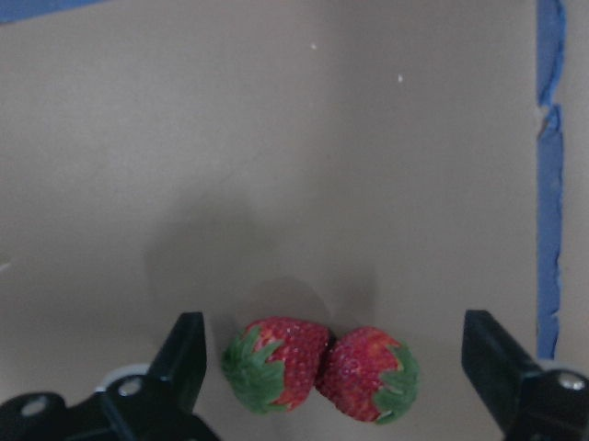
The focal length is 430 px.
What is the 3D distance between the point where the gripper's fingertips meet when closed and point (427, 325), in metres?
0.04

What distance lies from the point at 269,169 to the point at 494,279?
3.75 inches

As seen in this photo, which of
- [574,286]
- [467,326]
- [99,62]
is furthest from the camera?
[574,286]

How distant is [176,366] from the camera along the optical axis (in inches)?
4.46

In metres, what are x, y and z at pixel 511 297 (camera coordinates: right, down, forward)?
(0.081, 0.030, 0.166)

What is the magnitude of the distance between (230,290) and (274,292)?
0.01m

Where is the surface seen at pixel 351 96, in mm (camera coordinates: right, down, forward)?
(15, -38, 133)

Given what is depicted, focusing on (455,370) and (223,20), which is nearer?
(223,20)

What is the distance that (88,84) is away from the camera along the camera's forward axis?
4.82 inches

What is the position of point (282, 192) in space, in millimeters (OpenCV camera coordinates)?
(-6, -9, 140)

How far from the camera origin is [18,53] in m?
0.12

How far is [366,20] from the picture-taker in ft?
0.41

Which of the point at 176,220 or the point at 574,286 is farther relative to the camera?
the point at 574,286

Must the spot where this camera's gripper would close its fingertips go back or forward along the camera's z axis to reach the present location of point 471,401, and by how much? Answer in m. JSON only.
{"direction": "forward", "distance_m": 0.022}

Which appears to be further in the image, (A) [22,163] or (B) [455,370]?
(B) [455,370]

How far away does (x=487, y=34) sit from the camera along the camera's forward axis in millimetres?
132

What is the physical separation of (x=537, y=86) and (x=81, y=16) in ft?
0.46

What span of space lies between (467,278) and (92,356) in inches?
5.47

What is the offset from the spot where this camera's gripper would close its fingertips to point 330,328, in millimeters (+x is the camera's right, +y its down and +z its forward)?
(-1, 2, 1)

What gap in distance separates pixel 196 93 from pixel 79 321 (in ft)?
0.29

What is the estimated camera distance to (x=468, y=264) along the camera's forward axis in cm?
15.8

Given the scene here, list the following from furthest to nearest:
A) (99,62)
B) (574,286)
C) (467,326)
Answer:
(574,286) > (467,326) > (99,62)

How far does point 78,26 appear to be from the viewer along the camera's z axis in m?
0.12

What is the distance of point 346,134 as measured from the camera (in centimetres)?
13.6

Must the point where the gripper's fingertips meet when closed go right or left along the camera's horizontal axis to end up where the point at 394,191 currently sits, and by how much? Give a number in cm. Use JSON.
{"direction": "right", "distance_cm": 2.0}

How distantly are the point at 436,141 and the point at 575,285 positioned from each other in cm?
8.6

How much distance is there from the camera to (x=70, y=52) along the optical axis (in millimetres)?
119
